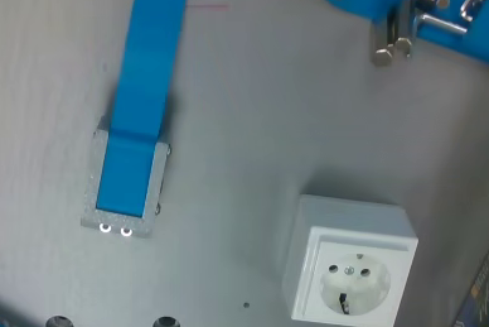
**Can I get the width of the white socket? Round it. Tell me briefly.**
3 inches wide.

